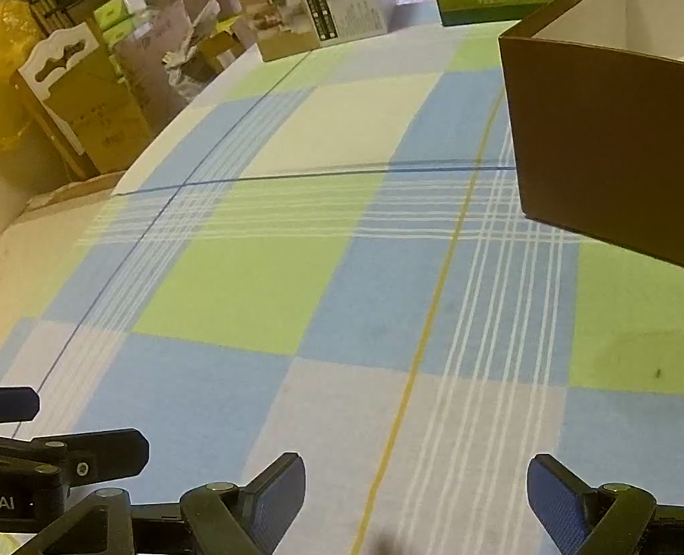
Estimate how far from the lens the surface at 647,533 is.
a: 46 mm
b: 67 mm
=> b
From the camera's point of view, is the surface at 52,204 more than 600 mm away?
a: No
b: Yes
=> b
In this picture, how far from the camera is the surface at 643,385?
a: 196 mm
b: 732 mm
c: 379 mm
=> a
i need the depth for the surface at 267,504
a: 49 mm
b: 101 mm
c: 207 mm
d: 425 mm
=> b
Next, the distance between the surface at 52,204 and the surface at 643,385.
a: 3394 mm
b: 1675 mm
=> b
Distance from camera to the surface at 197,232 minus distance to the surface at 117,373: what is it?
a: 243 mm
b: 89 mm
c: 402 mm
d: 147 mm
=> b
